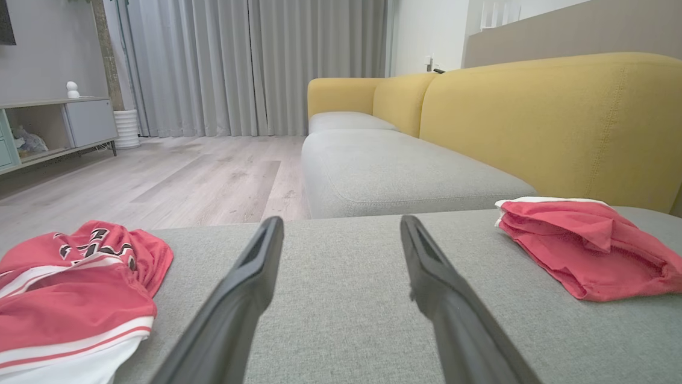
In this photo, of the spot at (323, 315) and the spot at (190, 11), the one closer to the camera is the spot at (323, 315).
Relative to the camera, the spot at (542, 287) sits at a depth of 29 cm.
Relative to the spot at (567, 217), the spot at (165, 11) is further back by 285 cm.
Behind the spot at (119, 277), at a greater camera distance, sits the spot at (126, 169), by 190 cm.
